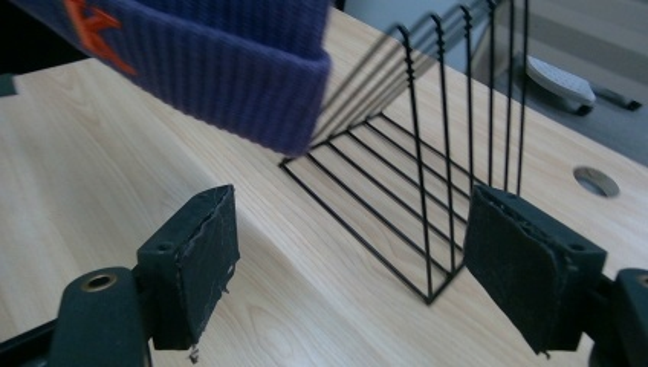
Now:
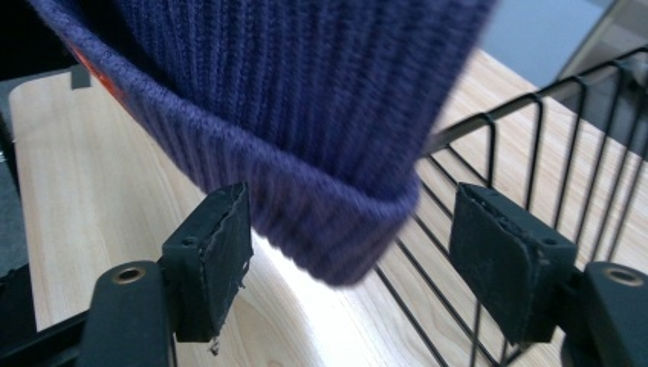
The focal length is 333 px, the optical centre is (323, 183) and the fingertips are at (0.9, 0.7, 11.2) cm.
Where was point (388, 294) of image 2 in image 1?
[350, 235]
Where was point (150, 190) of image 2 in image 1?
[102, 180]
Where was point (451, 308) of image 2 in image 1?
[405, 237]
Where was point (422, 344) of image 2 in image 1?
[386, 270]
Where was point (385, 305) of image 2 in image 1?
[348, 244]
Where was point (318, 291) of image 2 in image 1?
[285, 242]
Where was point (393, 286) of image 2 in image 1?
[353, 228]
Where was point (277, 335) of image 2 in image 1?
[252, 284]
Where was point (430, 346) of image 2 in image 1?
[393, 270]
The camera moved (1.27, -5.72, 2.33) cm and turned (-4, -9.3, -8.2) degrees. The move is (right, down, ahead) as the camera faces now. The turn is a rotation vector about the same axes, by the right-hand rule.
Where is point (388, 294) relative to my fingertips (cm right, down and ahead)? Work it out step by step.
Match in image 1: (350, 235)
Lens distortion: small
Without the rotation = (350, 235) rotated by (4, 9.3, 8.2) degrees = (399, 220)
Shift in y = 220 - 294 = -74 px
Pixels from centre = 220 - 183 = 37 px
Depth = (focal length * move down - pixels from centre * move ahead) / shift = (333 * (-5.72) - 37 * 2.33) / (-74) = (-1904.76 - 86.21) / (-74) = -1990.97 / (-74) = 26.9 cm
Right of the camera = (x - centre x) * depth / focal length = (388 - 323) * 26.9 / 333 = 5.3 cm
Down from the camera = (y - centre y) * depth / focal length = (294 - 183) * 26.9 / 333 = 9.0 cm
Offset = (right, down, depth) - fingertips = (5.3, 9.0, 26.9) - (0.9, 0.7, 11.2) = (4.4, 8.3, 15.7) cm
Is that point where the fingertips would close? no
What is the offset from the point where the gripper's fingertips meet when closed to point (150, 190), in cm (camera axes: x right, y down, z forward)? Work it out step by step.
Match in image 1: (102, 180)
Lens distortion: small
Without the rotation = (102, 180) rotated by (4, 9.3, 8.2) degrees = (176, 133)
Shift in y = 133 - 190 = -57 px
Pixels from centre = 133 - 183 = -50 px
Depth = (focal length * move down - pixels from centre * move ahead) / shift = (333 * (-5.72) - (-50) * 2.33) / (-57) = (-1904.76 - (-116.5)) / (-57) = -1788.26 / (-57) = 31.4 cm
Right of the camera = (x - centre x) * depth / focal length = (150 - 323) * 31.4 / 333 = -16.3 cm
Down from the camera = (y - centre y) * depth / focal length = (190 - 183) * 31.4 / 333 = 0.7 cm
Offset = (right, down, depth) - fingertips = (-16.3, 0.7, 31.4) - (0.9, 0.7, 11.2) = (-17.2, 0.0, 20.2) cm
Is that point where the fingertips would close? no
